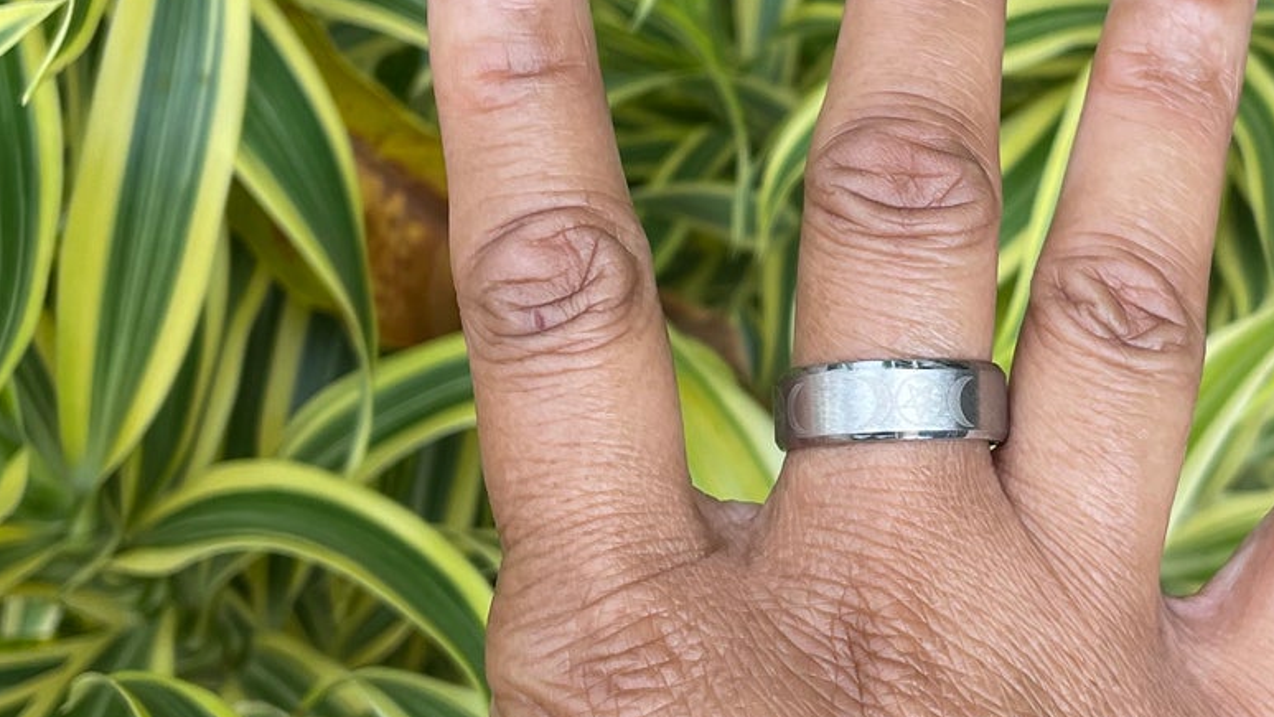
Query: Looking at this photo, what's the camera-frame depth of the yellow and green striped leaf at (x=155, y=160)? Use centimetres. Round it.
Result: 26
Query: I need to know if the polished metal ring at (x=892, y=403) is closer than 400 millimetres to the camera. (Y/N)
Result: Y
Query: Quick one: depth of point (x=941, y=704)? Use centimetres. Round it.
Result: 20
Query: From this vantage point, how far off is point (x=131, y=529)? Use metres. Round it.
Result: 0.28
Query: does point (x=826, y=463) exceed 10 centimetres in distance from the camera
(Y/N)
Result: Y
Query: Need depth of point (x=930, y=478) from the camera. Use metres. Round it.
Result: 0.21
